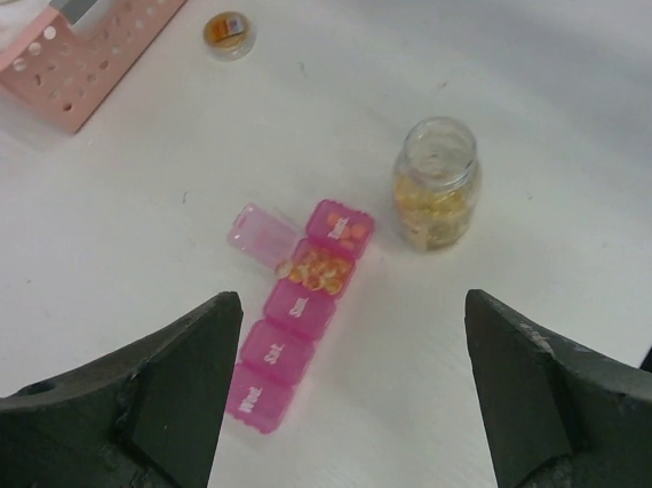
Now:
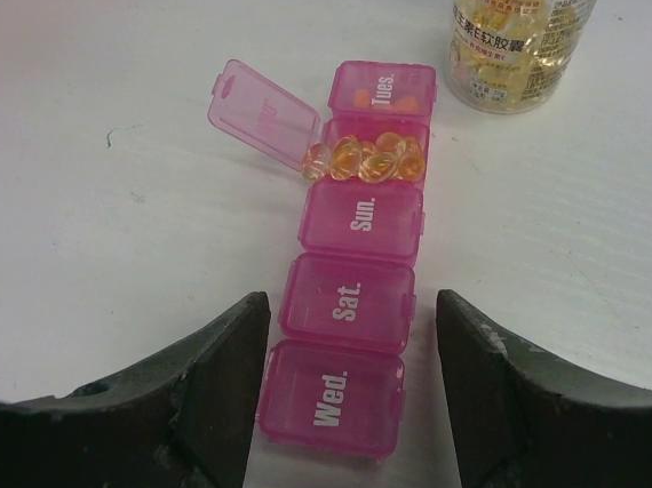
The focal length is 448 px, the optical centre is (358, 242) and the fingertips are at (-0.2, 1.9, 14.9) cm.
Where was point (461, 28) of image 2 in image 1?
[395, 200]
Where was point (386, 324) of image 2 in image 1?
[288, 370]
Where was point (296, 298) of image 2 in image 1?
[250, 343]
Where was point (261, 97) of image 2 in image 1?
[262, 226]
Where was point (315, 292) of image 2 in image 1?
[260, 342]
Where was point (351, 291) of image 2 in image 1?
[278, 348]
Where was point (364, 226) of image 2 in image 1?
[296, 314]
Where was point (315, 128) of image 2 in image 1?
[292, 243]
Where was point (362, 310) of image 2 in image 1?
[279, 359]
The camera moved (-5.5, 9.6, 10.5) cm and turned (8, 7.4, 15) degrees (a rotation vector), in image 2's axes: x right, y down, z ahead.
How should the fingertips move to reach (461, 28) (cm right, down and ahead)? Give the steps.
In image 1: (395, 200)
Lens distortion: small
Without the rotation = (395, 200) rotated by (-8, -7.4, -15) degrees = (334, 262)
Disparity in y = 262 − 28 = 234 px
Pixels from centre = 262 − 242 = 20 px
Depth = (focal length × move down − pixels from centre × move ahead) ÷ disparity = (448 × 9.6 − 20 × 10.5) ÷ 234 = (4300.8 − 210) ÷ 234 = 4090.8 ÷ 234 = 17.5 cm
Right of the camera ≈ 4.1 cm
Down from the camera ≈ -8.5 cm
Offset = (right, down, depth) − fingertips = (4.1, -8.5, 17.5) − (-0.2, 1.9, 14.9) = (4.3, -10.4, 2.6) cm
Between the fingers? no
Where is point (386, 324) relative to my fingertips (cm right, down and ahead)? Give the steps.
In image 1: (288, 370)
Lens distortion: small
Without the rotation = (288, 370) rotated by (-8, -7.4, -15) degrees = (270, 468)
Disparity in y = 468 − 324 = 144 px
Pixels from centre = 468 − 242 = 226 px
Depth = (focal length × move down − pixels from centre × move ahead) ÷ disparity = (448 × 9.6 − 226 × 10.5) ÷ 144 = (4300.8 − 2373) ÷ 144 = 1927.8 ÷ 144 = 13.4 cm
Right of the camera = (x − centre x) × depth ÷ focal length = (386 − 358) × 13.4 ÷ 448 = 0.8 cm
Down from the camera = (y − centre y) × depth ÷ focal length = (324 − 242) × 13.4 ÷ 448 = 2.5 cm
Offset = (right, down, depth) − fingertips = (0.8, 2.5, 13.4) − (-0.2, 1.9, 14.9) = (1.0, 0.6, -1.5) cm
Between the fingers? yes
